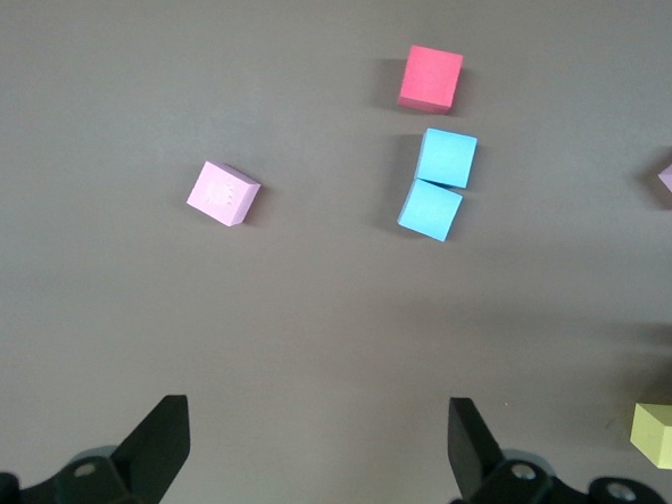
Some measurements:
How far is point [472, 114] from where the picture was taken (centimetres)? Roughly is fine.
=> 57
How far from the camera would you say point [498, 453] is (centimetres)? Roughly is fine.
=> 11
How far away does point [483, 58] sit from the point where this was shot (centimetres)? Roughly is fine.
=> 56
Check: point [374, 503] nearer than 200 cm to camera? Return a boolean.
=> True
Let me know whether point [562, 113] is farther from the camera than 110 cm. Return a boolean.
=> False
